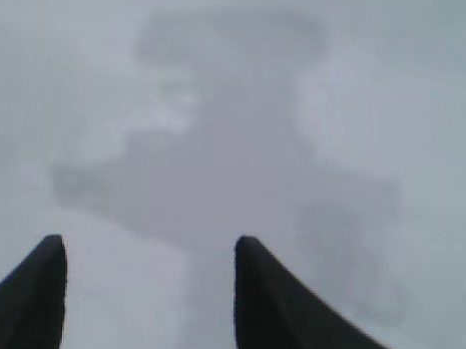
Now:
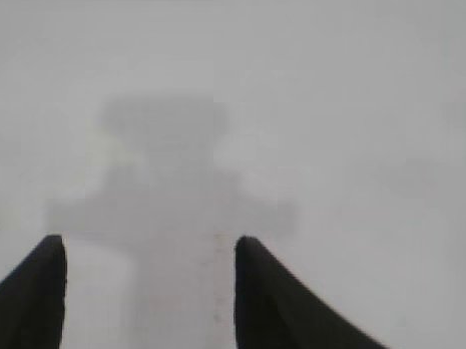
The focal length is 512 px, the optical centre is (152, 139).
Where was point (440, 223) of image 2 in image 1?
out of view
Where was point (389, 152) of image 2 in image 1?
out of view
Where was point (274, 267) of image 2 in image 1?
on the gripper
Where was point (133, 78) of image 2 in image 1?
[371, 79]
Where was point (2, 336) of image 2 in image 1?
on the gripper
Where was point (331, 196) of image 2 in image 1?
out of view
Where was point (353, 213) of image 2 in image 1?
out of view
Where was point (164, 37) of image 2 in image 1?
[442, 36]
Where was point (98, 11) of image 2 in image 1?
out of view
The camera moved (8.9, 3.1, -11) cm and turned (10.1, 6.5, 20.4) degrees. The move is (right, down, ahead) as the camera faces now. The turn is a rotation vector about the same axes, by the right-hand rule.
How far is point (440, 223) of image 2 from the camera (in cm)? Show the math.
Match in image 1: out of view, so can't triangulate
Depth ≈ 38.9 cm
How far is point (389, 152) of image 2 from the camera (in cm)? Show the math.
Match in image 1: out of view, so can't triangulate
Depth ≈ 39.3 cm
